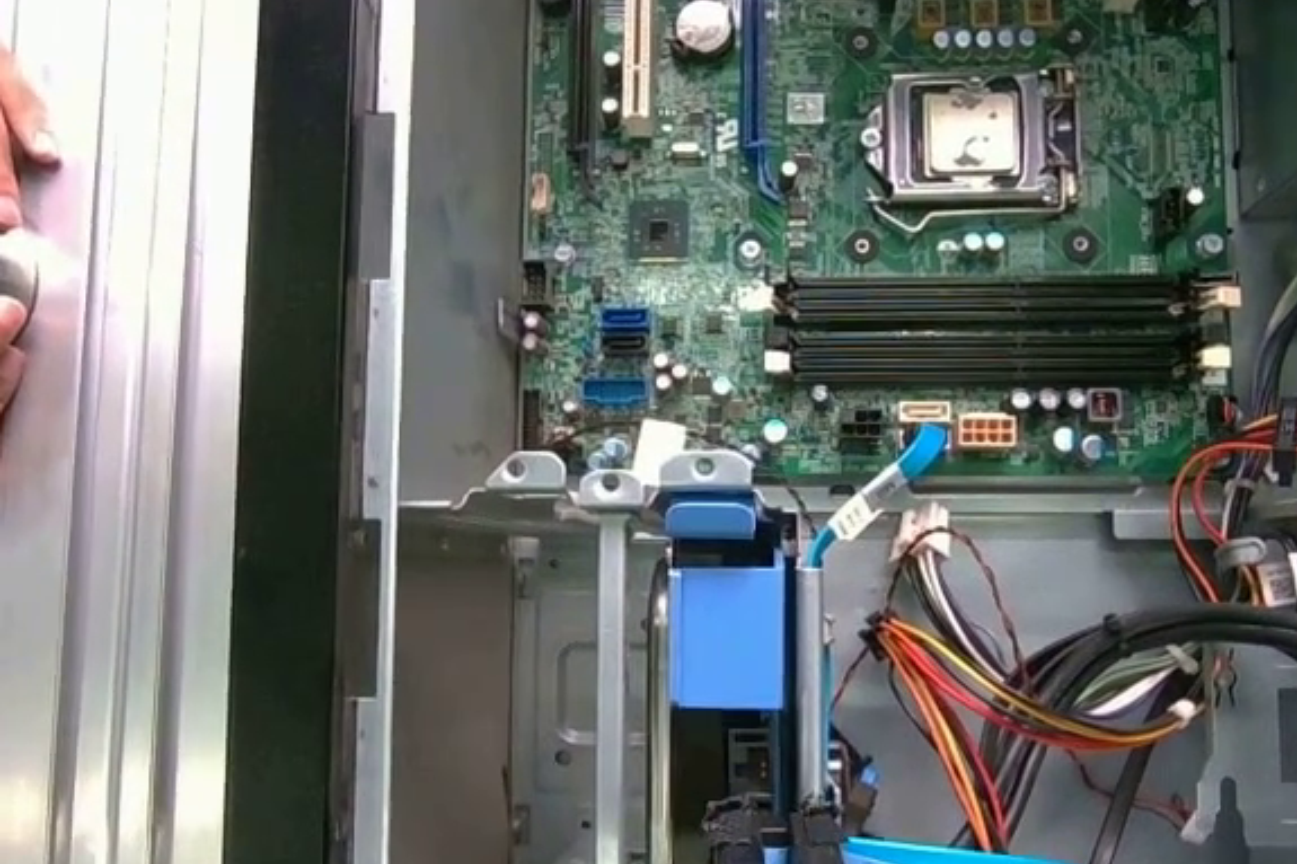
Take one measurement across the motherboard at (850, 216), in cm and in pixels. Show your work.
True span ~ 24.7 cm
Endpoints: (526, 216), (1225, 216)
Span in pixels = 1225 - 526 = 699 px
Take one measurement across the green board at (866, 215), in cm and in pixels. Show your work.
True span ~ 24.5 cm
Endpoints: (528, 215), (1223, 215)
Span in pixels = 1223 - 528 = 695 px
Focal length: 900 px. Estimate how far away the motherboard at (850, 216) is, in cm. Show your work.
Depth = focal length * true span / span in pixels = 900 * 24.7 / 699 = 31.8 cm
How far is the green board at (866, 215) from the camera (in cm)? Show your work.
Depth = focal length * true span / span in pixels = 900 * 24.5 / 695 = 31.7 cm
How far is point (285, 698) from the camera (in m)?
0.156
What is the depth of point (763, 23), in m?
0.321
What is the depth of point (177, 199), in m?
0.350
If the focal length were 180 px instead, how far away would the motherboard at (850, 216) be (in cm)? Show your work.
Depth = focal length * true span / span in pixels = 180 * 24.7 / 699 = 6.4 cm
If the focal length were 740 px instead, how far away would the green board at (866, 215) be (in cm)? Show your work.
Depth = focal length * true span / span in pixels = 740 * 24.5 / 695 = 26.1 cm
